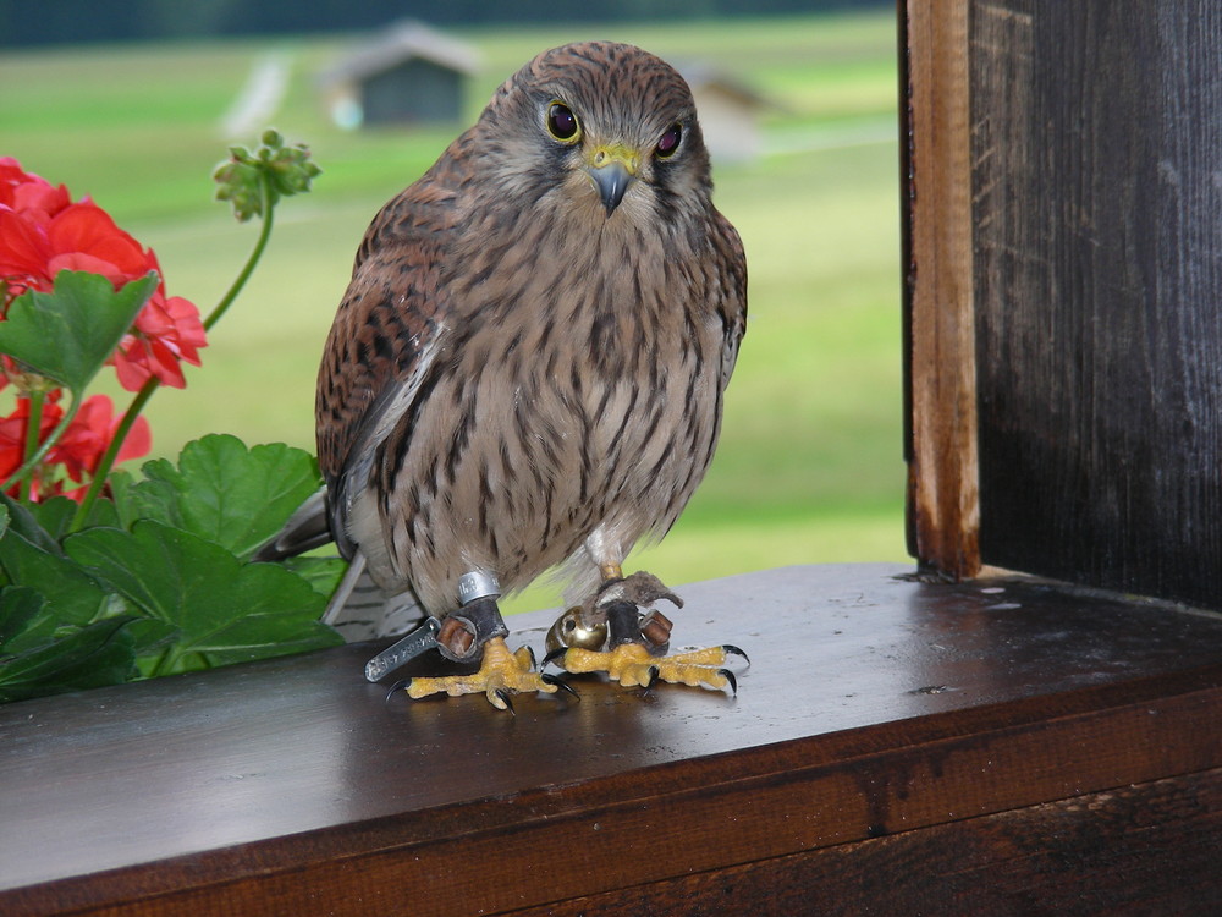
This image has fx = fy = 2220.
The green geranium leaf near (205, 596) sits 62 centimeters from the camera.
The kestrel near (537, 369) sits 62 centimeters from the camera.
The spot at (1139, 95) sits 62 centimeters from the camera.
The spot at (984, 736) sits 56 centimeters from the camera.
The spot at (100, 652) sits 61 centimeters from the camera.
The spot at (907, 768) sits 55 centimeters from the camera.
